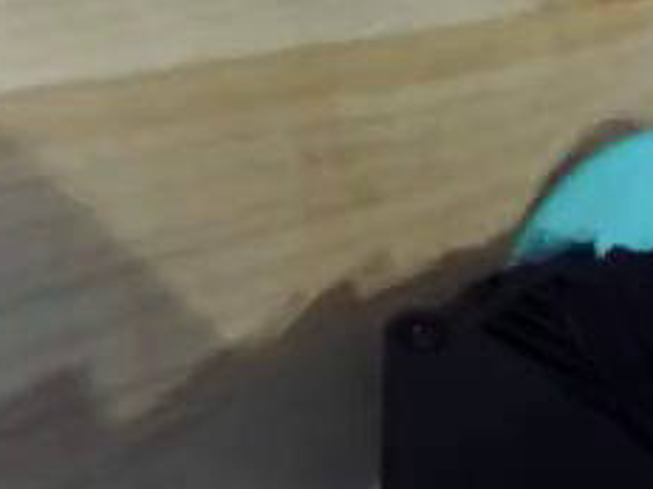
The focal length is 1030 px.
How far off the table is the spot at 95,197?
0.0 centimetres
